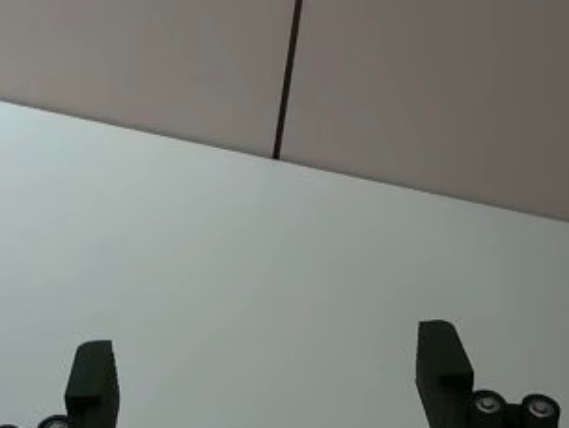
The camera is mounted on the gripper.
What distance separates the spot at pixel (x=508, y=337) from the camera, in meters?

0.403 meters

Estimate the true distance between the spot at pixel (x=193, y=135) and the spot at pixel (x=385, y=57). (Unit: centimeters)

14.2 centimeters

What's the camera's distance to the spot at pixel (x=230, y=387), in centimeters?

35.8 centimeters

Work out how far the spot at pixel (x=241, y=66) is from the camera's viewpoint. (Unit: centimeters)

45.1 centimeters

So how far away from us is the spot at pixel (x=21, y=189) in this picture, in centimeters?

43.5 centimeters

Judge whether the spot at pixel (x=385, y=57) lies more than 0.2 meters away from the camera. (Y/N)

Y

